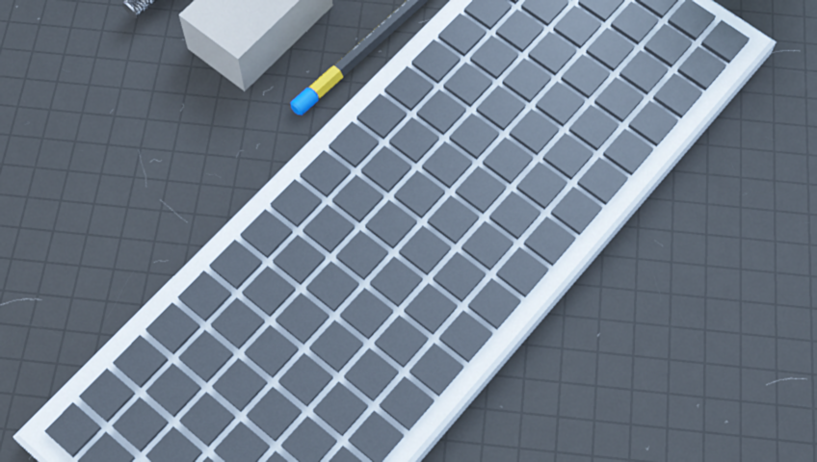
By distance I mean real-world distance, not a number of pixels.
Input: how far between pixel (257, 201) and pixel (386, 237)
Roughly is fine.
Output: About 2 inches.
Input: how far between pixel (311, 234) and pixel (440, 256)
Roughly is fine.
Output: About 2 inches.
Input: how far between pixel (277, 13) and the keyboard at pixel (409, 239)
Roughly is fine.
Output: About 5 inches.
Input: how far between pixel (115, 6) and pixel (301, 384)
Roughly is fine.
Output: About 9 inches.
Input: please estimate depth for the keyboard at pixel (409, 239)
Roughly is fine.
Output: About 22 inches.
